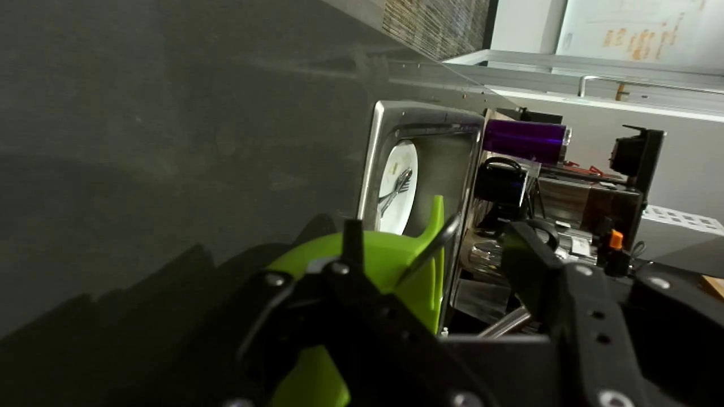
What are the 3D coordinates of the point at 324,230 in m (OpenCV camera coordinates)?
(-0.028, 0.019, 0.298)

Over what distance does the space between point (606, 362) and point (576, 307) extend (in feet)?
0.068

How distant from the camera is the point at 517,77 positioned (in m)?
3.035

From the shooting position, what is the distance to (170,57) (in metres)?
0.152

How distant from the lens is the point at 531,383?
8.3 centimetres

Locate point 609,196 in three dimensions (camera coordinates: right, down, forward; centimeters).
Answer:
(81.3, -2.3, 136.9)

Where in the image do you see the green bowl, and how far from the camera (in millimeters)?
[384, 251], 184 millimeters

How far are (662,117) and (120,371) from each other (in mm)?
2190

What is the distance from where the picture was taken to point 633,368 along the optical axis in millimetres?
77

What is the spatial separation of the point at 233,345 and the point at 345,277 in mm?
38

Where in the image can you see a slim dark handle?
(447,230)

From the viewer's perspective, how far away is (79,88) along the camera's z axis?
0.127m

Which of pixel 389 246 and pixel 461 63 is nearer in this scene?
pixel 389 246

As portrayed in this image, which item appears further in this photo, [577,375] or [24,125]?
[24,125]

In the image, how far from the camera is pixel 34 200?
12.3 cm

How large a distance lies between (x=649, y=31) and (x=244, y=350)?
5.134 m

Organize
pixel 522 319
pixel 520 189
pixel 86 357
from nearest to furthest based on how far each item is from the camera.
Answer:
pixel 86 357, pixel 522 319, pixel 520 189

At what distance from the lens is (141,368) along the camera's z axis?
17.5 centimetres

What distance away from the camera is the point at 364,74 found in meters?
0.297
